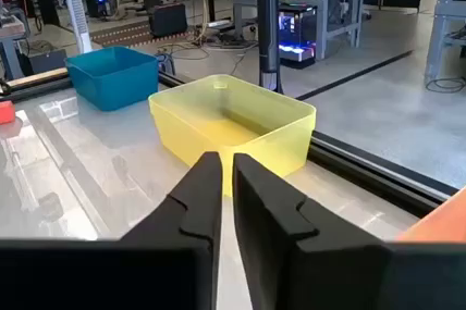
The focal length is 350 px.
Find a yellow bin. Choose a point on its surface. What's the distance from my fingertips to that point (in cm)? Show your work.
Where the fingertips would meet: pixel (221, 173), depth ≈ 10.9 cm
Yellow bin: pixel (222, 115), depth ≈ 52.7 cm
Ahead = object depth - fingertip depth = 52.7 - 10.9 = 41.8 cm
Right of the fingertips ≈ 4.3 cm
Down from the fingertips ≈ -1.5 cm
Total distance = √(ahead² + right² + down²) = √(41.8² + 4.3² + (-1.5)²) = 42.0 cm
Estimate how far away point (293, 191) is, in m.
0.077
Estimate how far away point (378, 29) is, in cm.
423.1
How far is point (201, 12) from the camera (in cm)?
528.1
